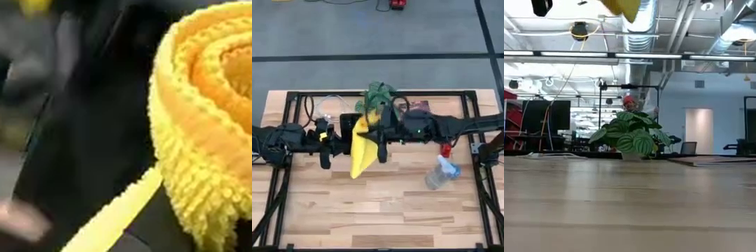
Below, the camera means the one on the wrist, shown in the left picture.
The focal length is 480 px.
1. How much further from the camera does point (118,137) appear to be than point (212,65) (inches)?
4.1
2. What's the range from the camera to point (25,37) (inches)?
7.1
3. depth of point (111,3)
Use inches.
7.3
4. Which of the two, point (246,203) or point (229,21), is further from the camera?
point (229,21)
